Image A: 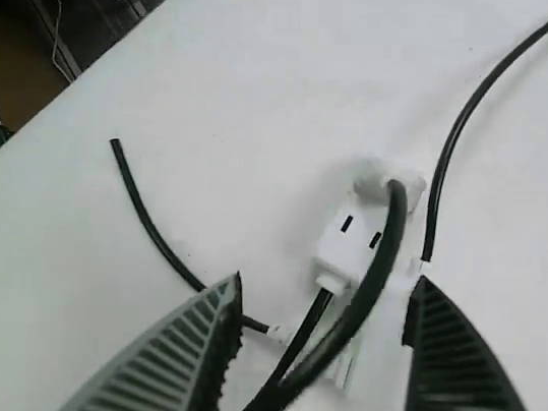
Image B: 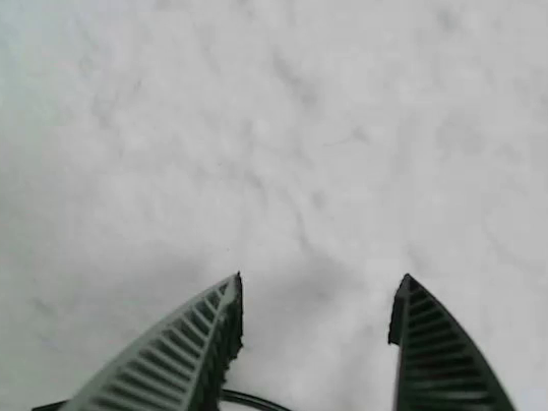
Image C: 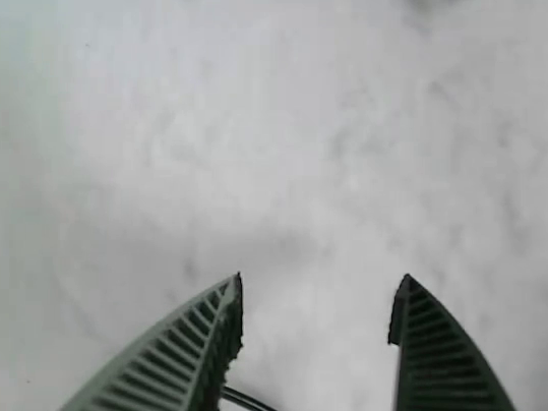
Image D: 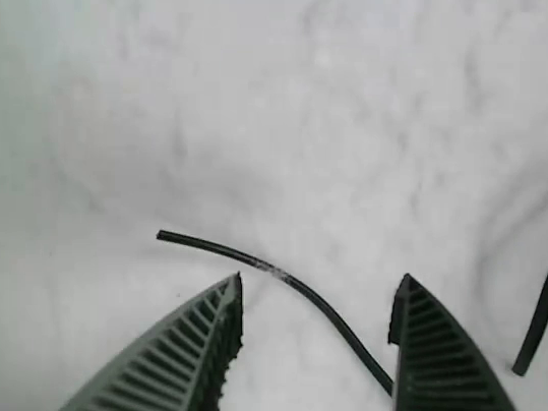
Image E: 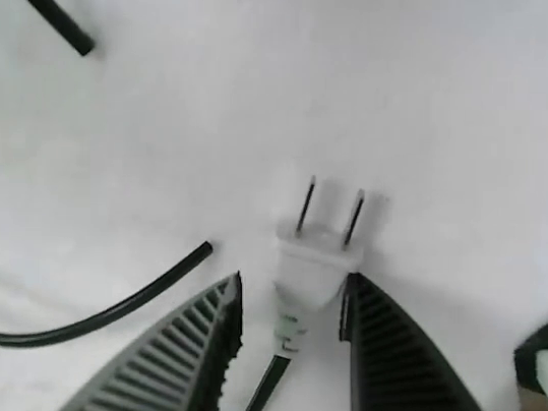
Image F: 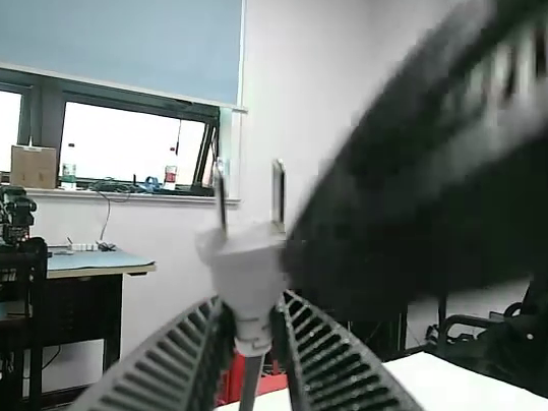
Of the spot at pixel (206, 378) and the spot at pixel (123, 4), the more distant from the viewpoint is the spot at pixel (123, 4).
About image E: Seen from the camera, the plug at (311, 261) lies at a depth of 13.0cm.
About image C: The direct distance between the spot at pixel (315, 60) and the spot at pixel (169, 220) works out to 7.6cm.
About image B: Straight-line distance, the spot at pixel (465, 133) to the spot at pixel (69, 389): 15.3cm.
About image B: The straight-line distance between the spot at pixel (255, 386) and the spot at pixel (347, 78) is 10.1cm.
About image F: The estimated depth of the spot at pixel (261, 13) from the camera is 239.2cm.
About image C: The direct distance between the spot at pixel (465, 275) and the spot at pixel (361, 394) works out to 5.3cm.
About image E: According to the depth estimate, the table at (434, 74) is 10.9cm from the camera.
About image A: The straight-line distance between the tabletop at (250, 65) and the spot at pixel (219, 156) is 4.2cm.
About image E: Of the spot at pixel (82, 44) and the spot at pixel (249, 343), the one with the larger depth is the spot at pixel (249, 343).
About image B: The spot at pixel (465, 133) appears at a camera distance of 14.1cm.
